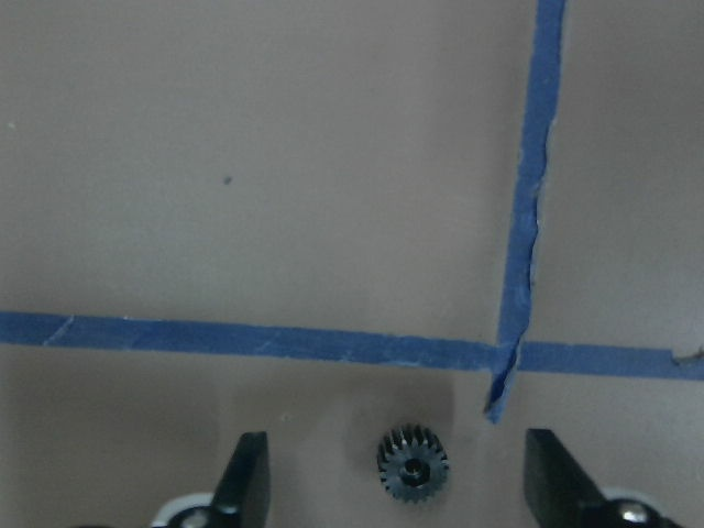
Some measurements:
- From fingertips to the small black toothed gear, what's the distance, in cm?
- 0.6 centimeters
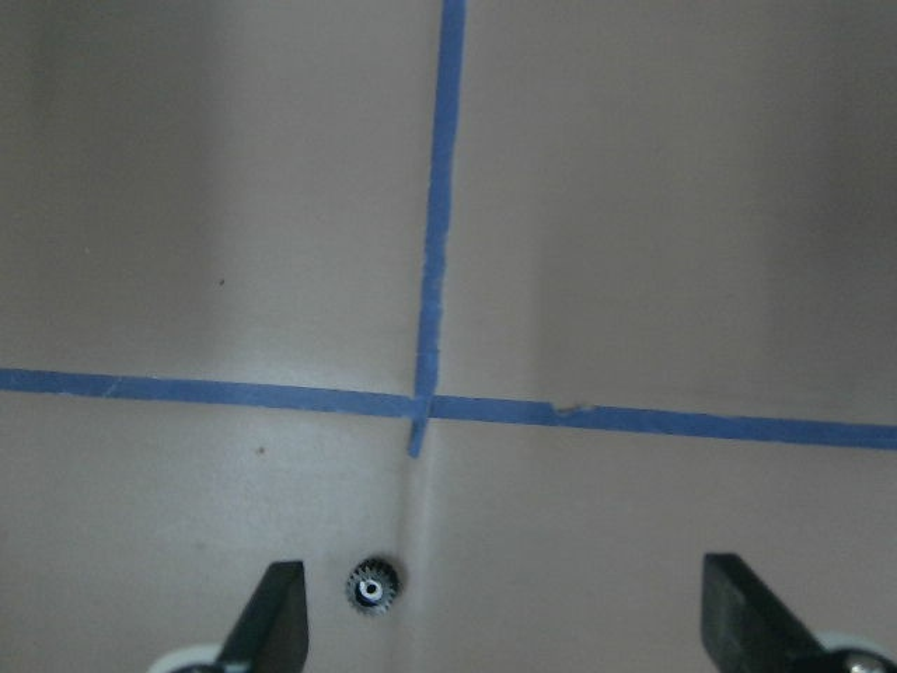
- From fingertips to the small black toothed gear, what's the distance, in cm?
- 13.9 centimeters
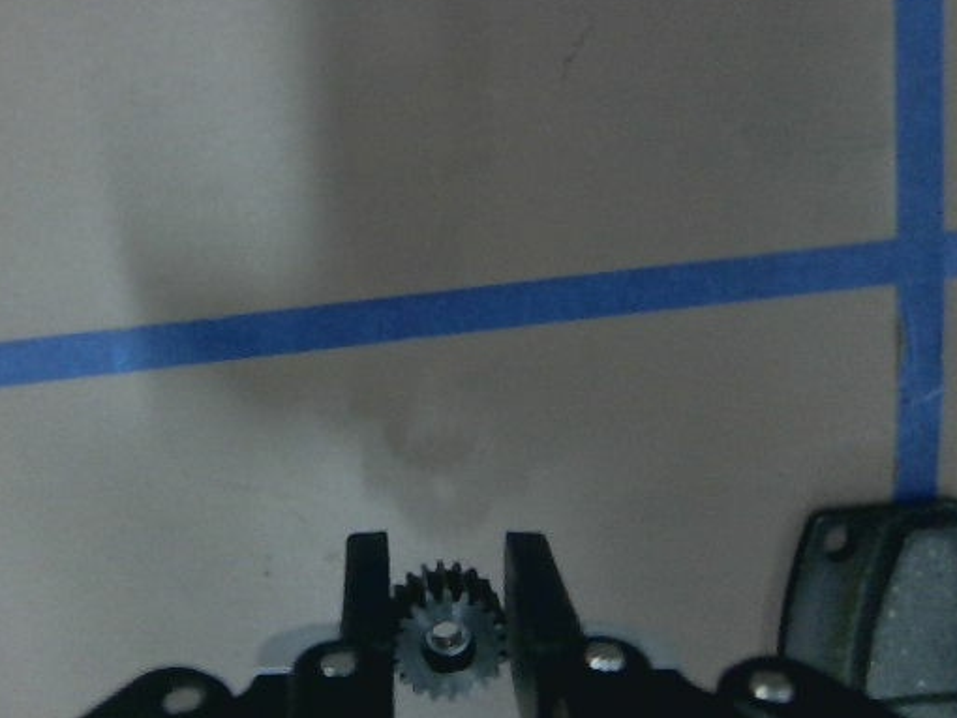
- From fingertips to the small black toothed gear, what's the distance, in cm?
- 1.0 centimeters
